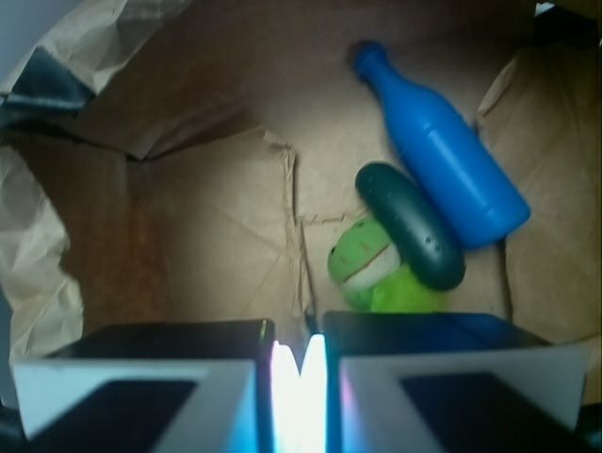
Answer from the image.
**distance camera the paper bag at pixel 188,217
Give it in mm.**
It's 191 mm away.

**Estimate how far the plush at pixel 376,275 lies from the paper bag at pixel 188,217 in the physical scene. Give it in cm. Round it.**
Somewhere around 12 cm.

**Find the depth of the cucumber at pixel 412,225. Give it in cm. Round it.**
Looks like 14 cm.

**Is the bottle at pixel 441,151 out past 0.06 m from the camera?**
yes

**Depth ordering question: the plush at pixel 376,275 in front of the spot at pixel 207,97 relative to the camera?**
yes

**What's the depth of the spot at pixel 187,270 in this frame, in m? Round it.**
Close to 0.19 m.

